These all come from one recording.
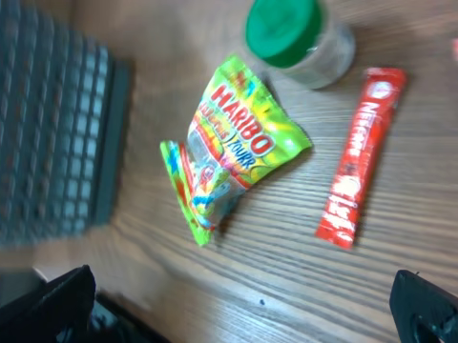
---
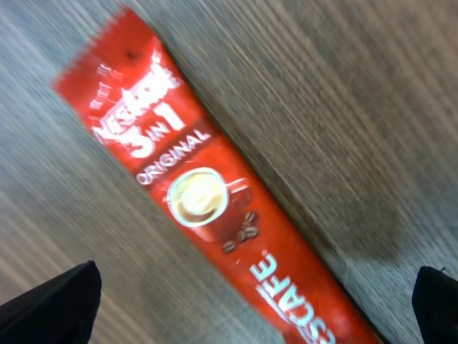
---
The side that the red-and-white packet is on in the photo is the left.
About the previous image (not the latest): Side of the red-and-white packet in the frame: right.
